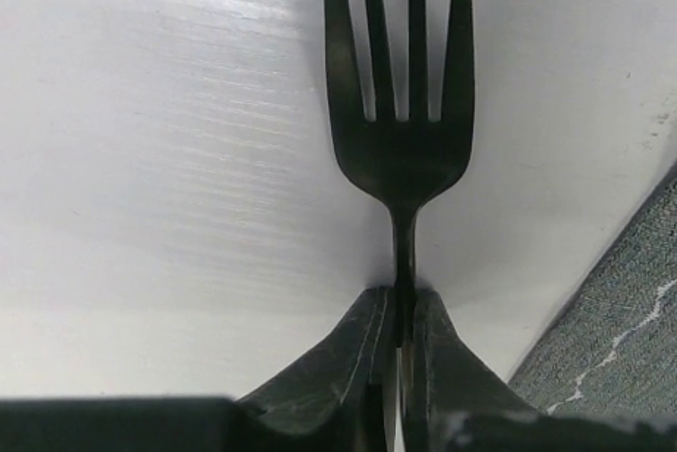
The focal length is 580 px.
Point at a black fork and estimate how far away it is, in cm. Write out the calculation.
Position in the image: (408, 160)
Edge pixels: (331, 123), (471, 121)
Span in the image = √((471 − 331)² + (123 − 121)²) = 140 px
Actual span ≈ 2.5 cm
Depth = focal length × actual span ÷ span in the image = 580 × 2.5 ÷ 140 = 10.4 cm
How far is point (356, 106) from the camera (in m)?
0.10
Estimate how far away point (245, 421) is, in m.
0.04
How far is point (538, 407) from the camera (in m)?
0.19
